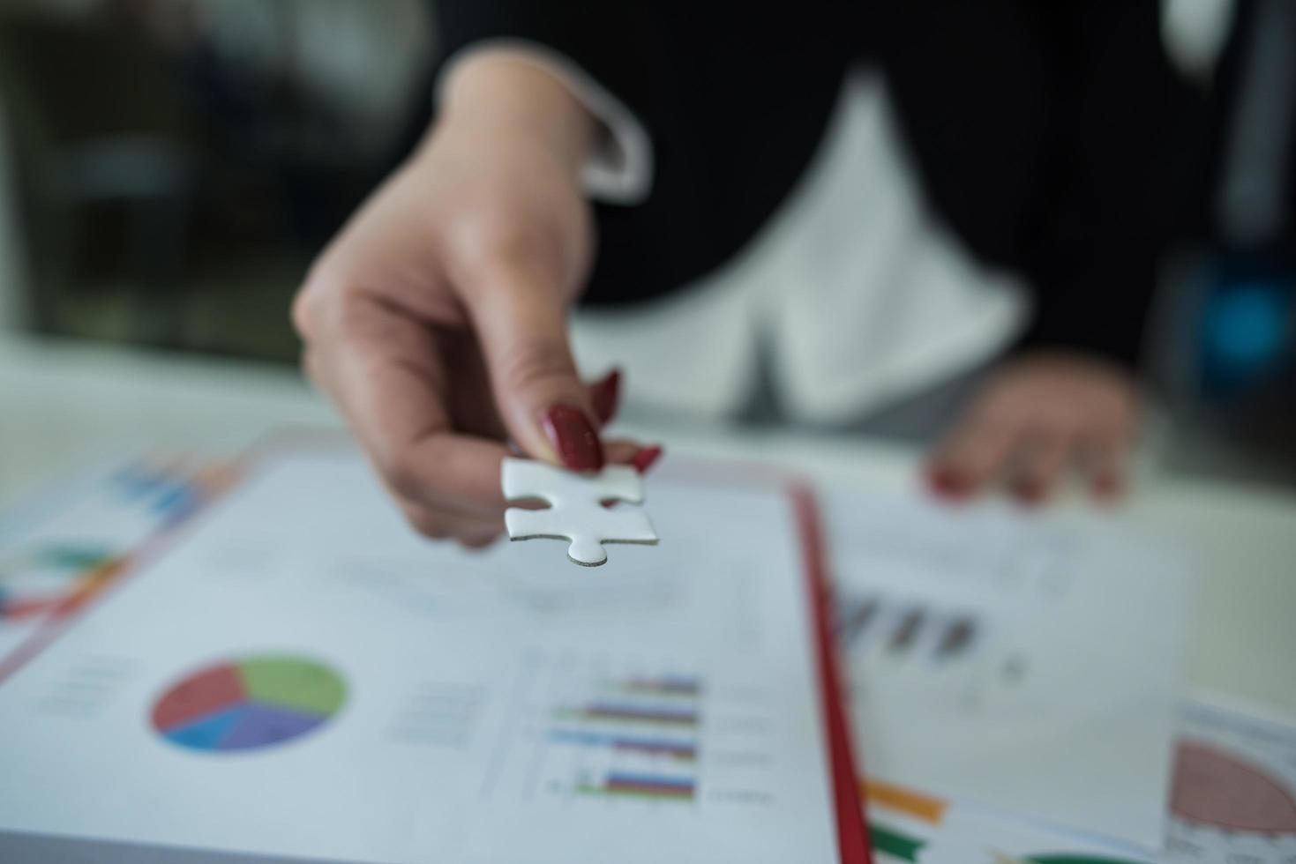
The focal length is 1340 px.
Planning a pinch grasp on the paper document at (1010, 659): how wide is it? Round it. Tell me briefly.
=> Approximately 23 cm.
